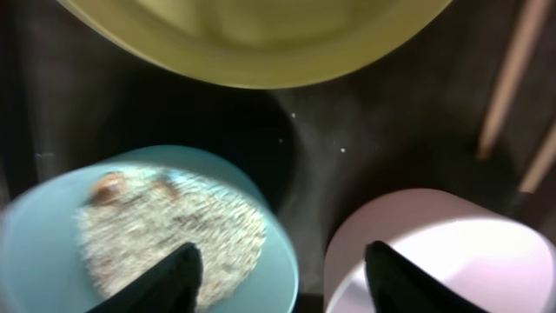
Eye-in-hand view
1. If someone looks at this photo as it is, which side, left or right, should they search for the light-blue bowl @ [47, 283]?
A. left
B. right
A.
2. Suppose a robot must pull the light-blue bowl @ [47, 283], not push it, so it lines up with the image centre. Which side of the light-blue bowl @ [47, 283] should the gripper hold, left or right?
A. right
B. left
A.
